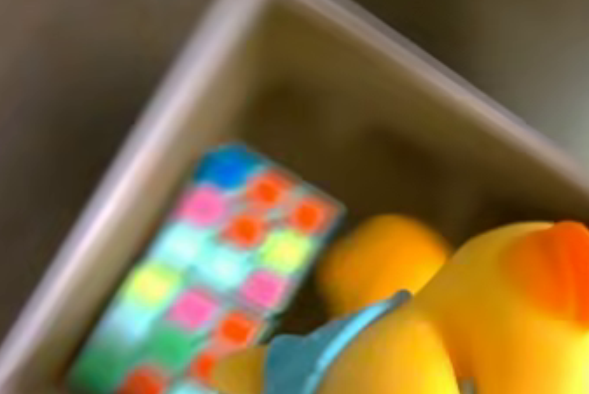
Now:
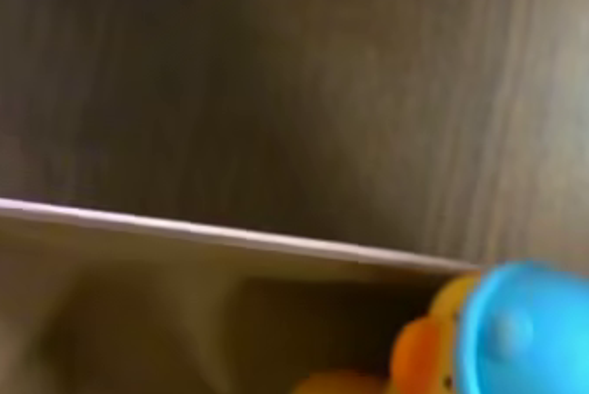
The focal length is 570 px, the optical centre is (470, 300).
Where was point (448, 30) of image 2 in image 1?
[588, 32]
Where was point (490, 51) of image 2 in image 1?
out of view
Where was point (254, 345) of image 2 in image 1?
[370, 182]
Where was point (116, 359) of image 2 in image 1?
[273, 146]
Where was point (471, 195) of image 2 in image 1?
[555, 150]
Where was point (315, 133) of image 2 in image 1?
[471, 59]
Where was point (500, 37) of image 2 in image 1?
out of view
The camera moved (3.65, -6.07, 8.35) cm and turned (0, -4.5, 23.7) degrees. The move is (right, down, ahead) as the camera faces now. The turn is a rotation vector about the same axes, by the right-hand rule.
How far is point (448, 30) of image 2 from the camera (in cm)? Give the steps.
Same point in image 1: (588, 32)
Lens distortion: small
With the camera's turn undone = (588, 32) rotated by (0, 4.5, -23.7) degrees = (514, -5)
Shift in x = 514 - 448 = 66 px
Pixels from centre = 514 - 470 = 44 px
Depth = (focal length × move right - pixels from centre × move ahead) / shift = (570 × 3.65 - 44 × 8.35) / 66 = (2080.5 - 367.4) / 66 = 1713.1 / 66 = 26.0 cm
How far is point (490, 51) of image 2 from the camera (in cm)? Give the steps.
Same point in image 1: out of view, so can't triangulate
Estimated depth ≈ 25.7 cm
